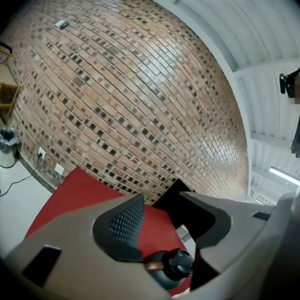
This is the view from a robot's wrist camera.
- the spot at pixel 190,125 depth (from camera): 80.6 cm
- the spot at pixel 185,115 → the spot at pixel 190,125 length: 11.6 cm
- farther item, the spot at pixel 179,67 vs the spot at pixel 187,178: The spot at pixel 187,178
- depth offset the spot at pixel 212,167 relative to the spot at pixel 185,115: 33.9 cm
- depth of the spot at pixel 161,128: 75.1 cm
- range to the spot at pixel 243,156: 136.3 cm
